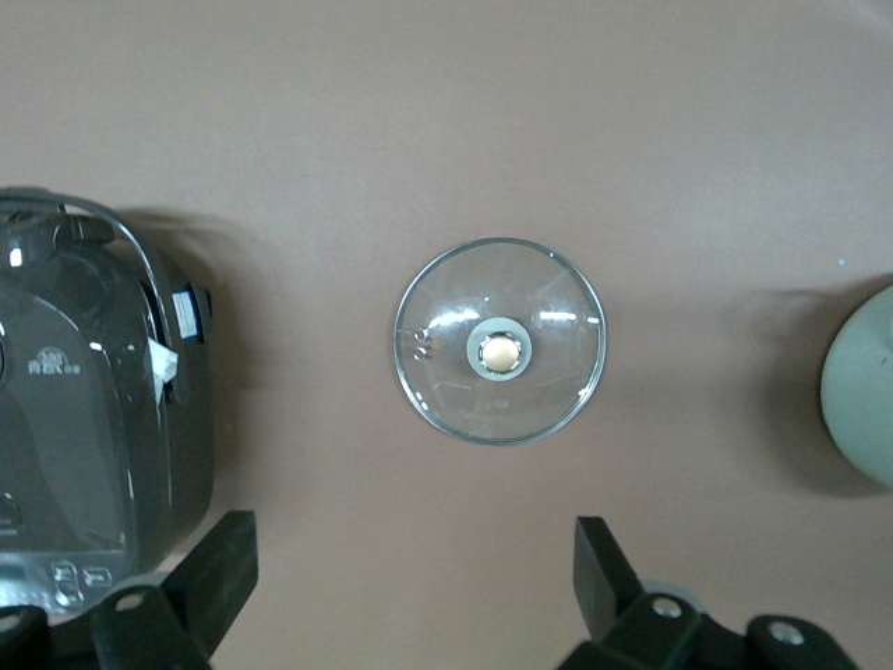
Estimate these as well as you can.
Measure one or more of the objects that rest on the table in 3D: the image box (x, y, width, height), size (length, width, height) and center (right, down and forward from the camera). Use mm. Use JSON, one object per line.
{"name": "clear glass lid", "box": [393, 239, 214, 206], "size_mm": [237, 235, 68], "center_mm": [60, 15, 590]}

